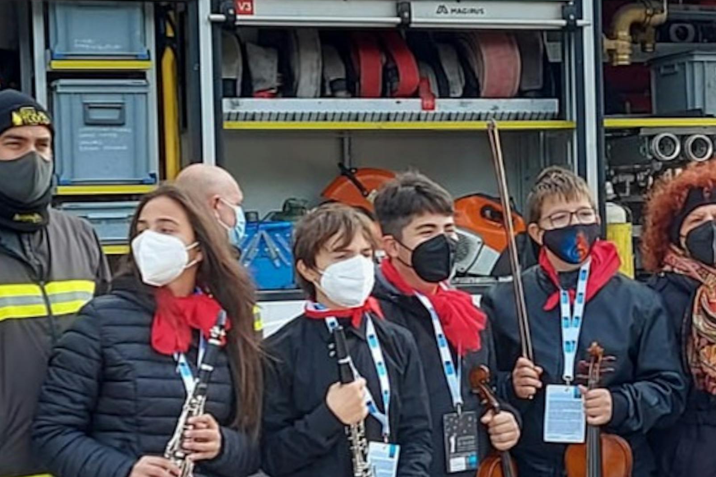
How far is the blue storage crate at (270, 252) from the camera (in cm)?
728.9
